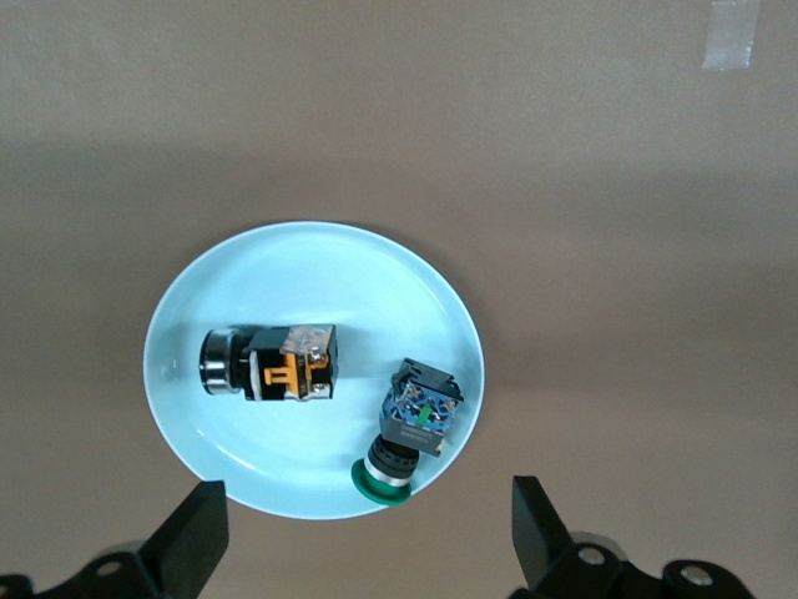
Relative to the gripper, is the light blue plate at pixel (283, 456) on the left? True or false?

True

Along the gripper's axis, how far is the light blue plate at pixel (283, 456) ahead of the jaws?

13.4 centimeters

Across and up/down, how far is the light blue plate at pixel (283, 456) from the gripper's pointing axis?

Left 6.5 centimeters / down 4.4 centimeters

